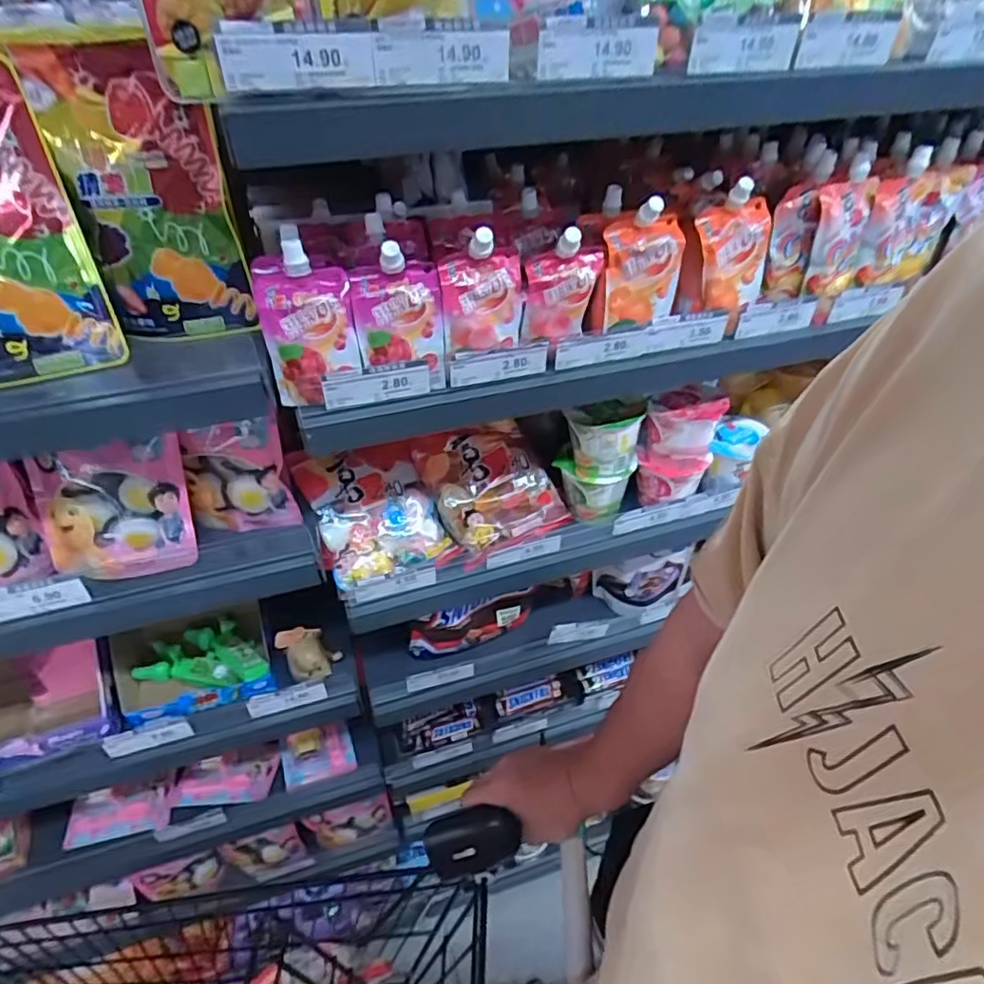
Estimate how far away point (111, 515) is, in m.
0.627
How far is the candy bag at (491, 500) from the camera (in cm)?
83.2
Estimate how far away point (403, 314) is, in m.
0.552
